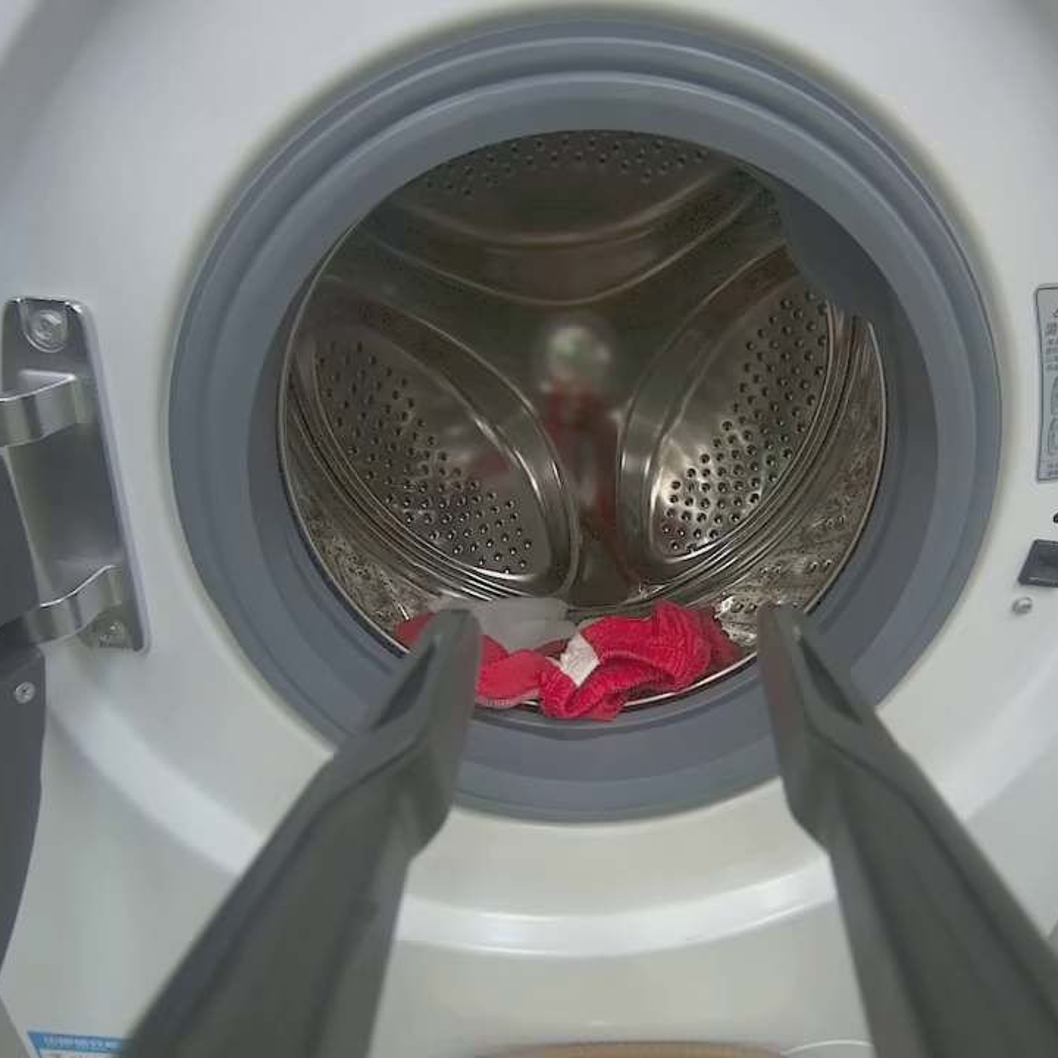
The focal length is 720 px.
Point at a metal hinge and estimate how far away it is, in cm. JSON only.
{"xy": [37, 420], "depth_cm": 22.8}
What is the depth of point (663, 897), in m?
0.385
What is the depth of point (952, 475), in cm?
29.5
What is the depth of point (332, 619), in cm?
34.1
